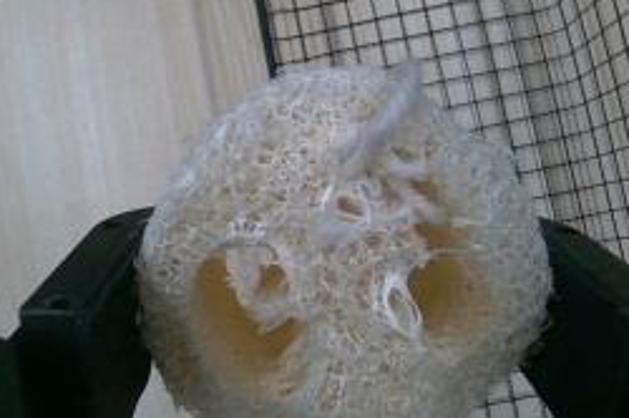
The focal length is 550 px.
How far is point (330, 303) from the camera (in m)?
0.073
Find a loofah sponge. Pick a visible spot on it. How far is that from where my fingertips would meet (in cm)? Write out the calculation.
Where the fingertips would meet: at (319, 235), depth ≈ 11.2 cm
Loofah sponge: at (345, 273), depth ≈ 7.3 cm
Ahead = object depth - fingertip depth = 7.3 - 11.2 = -3.9 cm
Right of the fingertips ≈ 0.0 cm
Down from the fingertips ≈ 0.3 cm
Straight-line distance = √(ahead² + right² + down²) = √((-3.9)² + 0.0² + 0.3²) = 3.9 cm
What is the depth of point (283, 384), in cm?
7.5
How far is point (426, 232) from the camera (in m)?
0.076
